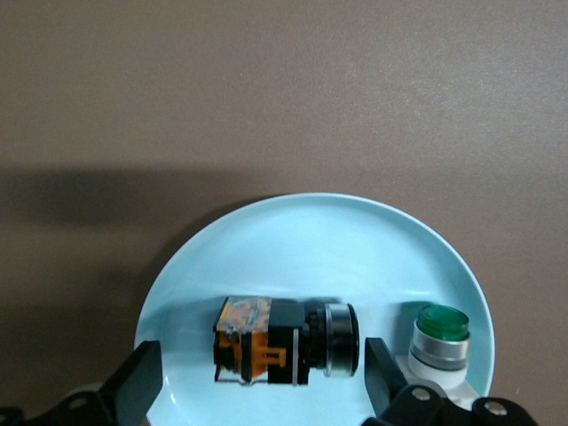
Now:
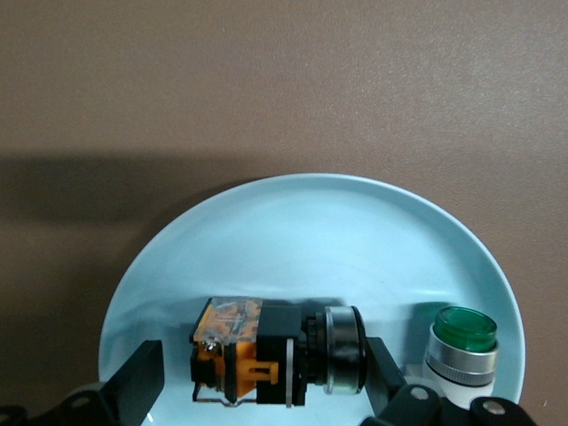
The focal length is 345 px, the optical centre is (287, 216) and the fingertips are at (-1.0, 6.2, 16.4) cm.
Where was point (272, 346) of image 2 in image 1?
[281, 334]
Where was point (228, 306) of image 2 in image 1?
[243, 303]
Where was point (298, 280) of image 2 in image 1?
[302, 281]
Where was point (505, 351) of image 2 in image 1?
[476, 341]
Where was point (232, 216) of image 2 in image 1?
[246, 228]
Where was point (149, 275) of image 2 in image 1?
[176, 277]
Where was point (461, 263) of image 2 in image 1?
[440, 268]
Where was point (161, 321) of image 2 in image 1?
[187, 315]
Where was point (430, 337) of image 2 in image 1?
[414, 331]
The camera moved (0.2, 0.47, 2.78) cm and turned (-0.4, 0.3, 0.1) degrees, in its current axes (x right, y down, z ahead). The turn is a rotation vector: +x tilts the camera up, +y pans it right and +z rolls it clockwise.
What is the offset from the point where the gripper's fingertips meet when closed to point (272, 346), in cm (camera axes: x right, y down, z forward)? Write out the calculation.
In image 1: (281, 334)
Lens distortion: small, but there's too little parallax to triangulate reliably
Depth by eye ≈ 12.6 cm
Right of the camera = (x - centre x) × depth / focal length = (272 - 287) × 12.6 / 345 = -0.5 cm
Down from the camera = (y - centre y) × depth / focal length = (346 - 216) × 12.6 / 345 = 4.7 cm
Offset = (right, down, depth) - fingertips = (-0.5, 4.7, 12.6) - (-1.0, 6.2, 16.4) = (0.5, -1.5, -3.8) cm
Would the fingertips close on that exact spot? maybe
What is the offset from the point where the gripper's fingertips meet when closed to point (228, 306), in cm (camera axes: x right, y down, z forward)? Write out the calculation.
In image 1: (243, 303)
Lens distortion: small
Corrected for the turn = (243, 303) rotated by (0.4, -0.3, -0.1) degrees = (241, 301)
Disparity in x = 241 - 228 = 13 px
Pixels from centre = 241 - 287 = -46 px
Depth = (focal length × move right - pixels from centre × move ahead) / disparity = (345 × 0.2 - (-46) × 2.78) / 13 = (69 - (-127.88)) / 13 = 196.88 / 13 = 15.1 cm
Right of the camera = (x - centre x) × depth / focal length = (228 - 287) × 15.1 / 345 = -2.6 cm
Down from the camera = (y - centre y) × depth / focal length = (306 - 216) × 15.1 / 345 = 3.9 cm
Offset = (right, down, depth) - fingertips = (-2.6, 3.9, 15.1) - (-1.0, 6.2, 16.4) = (-1.6, -2.3, -1.3) cm
Would the fingertips close on that exact spot? no
